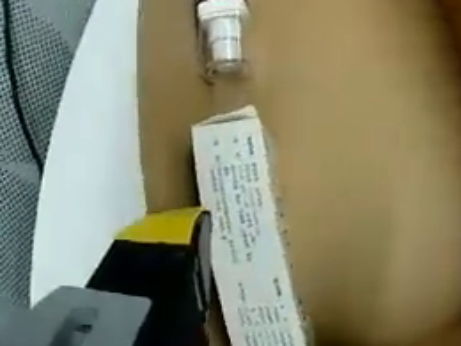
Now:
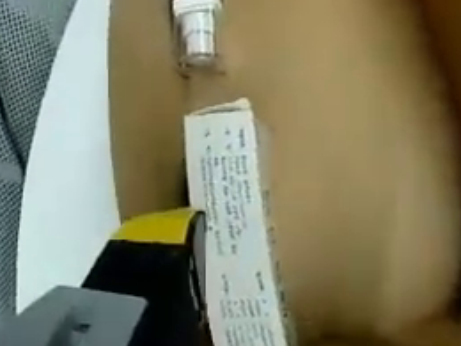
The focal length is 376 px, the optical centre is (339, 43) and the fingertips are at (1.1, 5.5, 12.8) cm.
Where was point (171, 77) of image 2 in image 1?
[195, 83]
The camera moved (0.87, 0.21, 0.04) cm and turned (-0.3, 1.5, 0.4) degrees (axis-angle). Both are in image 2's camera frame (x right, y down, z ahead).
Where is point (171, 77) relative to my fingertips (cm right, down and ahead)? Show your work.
In image 1: (195, 83)
Lens distortion: too large to triangulate
Estimated depth: about 18.0 cm
Right of the camera: about -8.7 cm
Down from the camera: about 1.7 cm
Offset = (right, down, depth) - fingertips = (-8.7, 1.7, 18.0) - (1.1, 5.5, 12.8) = (-9.8, -3.8, 5.2) cm
If I closed now, would that point be between the fingertips? no
